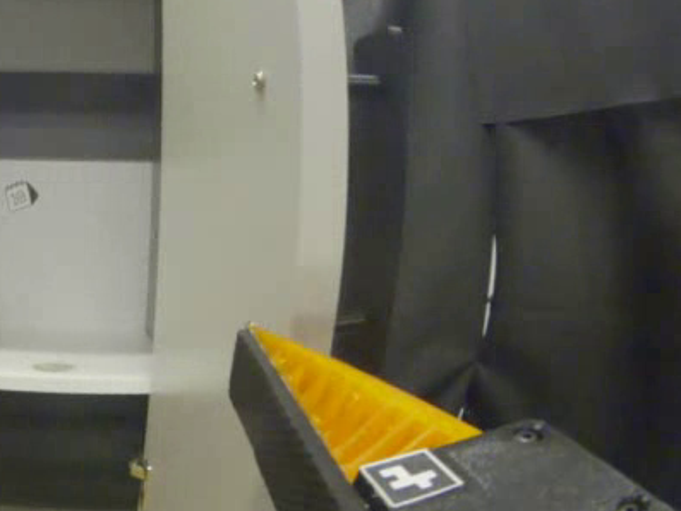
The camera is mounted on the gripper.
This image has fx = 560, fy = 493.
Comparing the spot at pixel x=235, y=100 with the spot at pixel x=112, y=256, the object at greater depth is the spot at pixel x=112, y=256.
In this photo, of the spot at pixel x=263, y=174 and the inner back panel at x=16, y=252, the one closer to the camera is the spot at pixel x=263, y=174.
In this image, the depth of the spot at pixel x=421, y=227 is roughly forty-four inches.
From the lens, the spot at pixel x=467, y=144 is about forty-three inches away.
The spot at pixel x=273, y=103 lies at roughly seven inches from the camera.
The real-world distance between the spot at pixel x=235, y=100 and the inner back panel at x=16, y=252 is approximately twenty inches.
